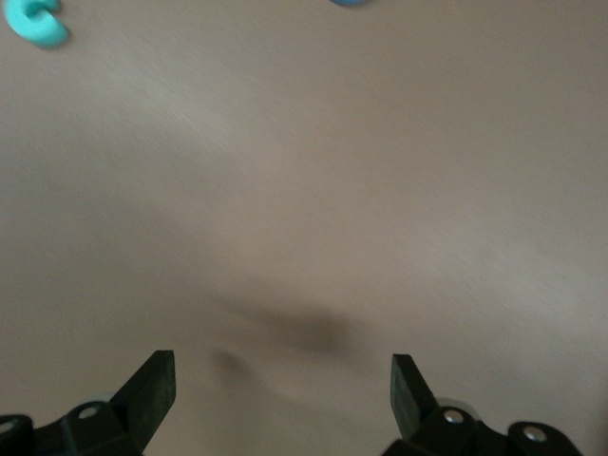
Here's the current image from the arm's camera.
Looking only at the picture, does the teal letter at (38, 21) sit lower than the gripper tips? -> no
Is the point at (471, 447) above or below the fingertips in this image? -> below
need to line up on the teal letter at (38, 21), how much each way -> 116mm to the left, then 160mm up
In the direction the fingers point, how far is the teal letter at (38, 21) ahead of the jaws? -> 21mm
